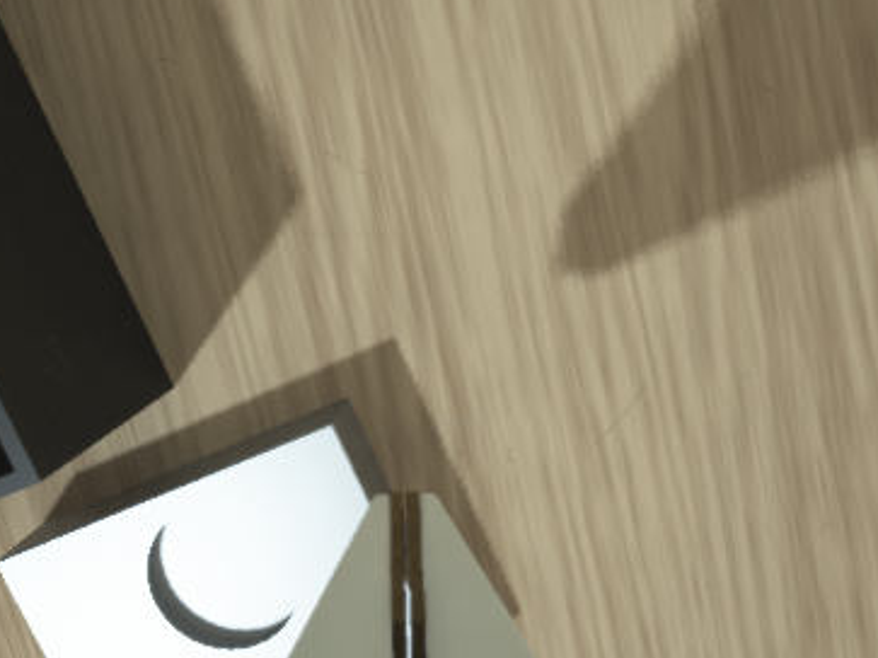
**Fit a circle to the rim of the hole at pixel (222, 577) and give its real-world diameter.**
39 mm.

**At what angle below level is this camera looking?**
78 deg.

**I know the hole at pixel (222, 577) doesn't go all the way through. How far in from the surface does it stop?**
5 mm.

